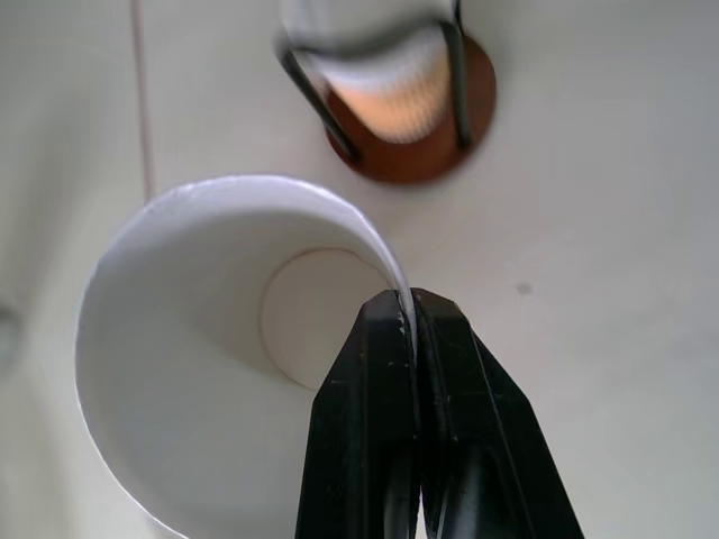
which nearer the surface at (322, 122) vs the surface at (94, 282):
The surface at (94, 282).
closest to lens, the surface at (256, 341) or the surface at (403, 329):
The surface at (403, 329).
the surface at (267, 380) z-depth:
15.5 cm.
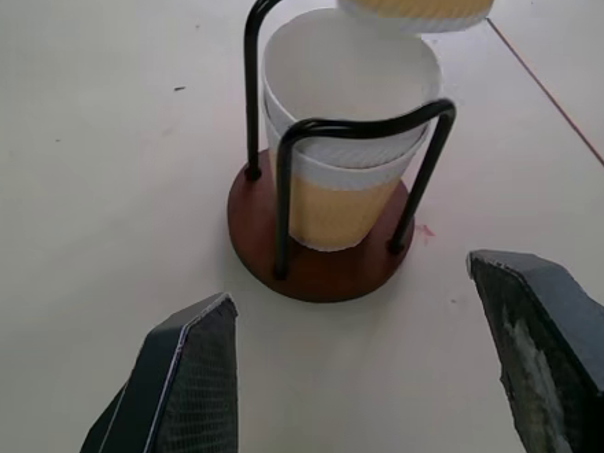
which nearer the surface at (25, 271) vs the surface at (415, 51):
The surface at (415, 51).
closest to lens, the surface at (61, 293) or the surface at (508, 290):
The surface at (508, 290).
the surface at (364, 155) z-depth:
20.2 cm.
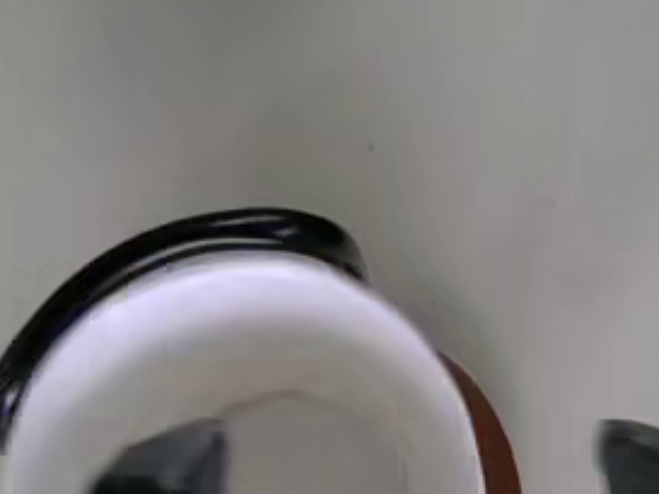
which nearer the surface at (331, 275) vs the surface at (558, 145):
The surface at (331, 275).
the surface at (343, 162) z-depth:
26.9 cm.
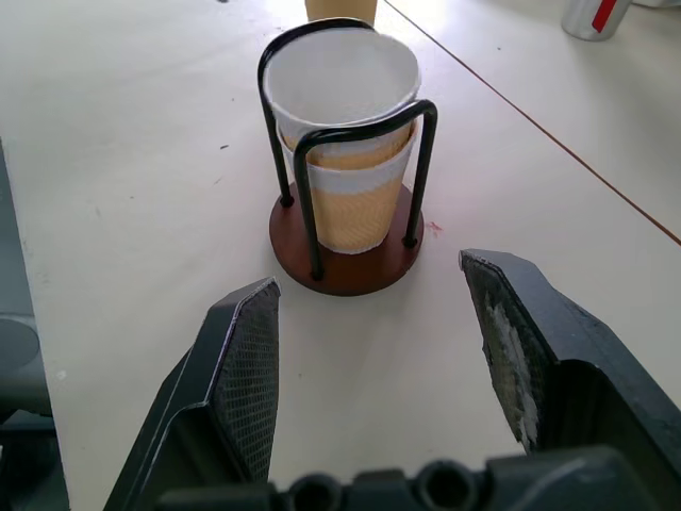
which nearer the surface at (296, 77) vs the surface at (490, 320):
The surface at (490, 320).
the surface at (510, 265) z-depth:
7.9 cm.
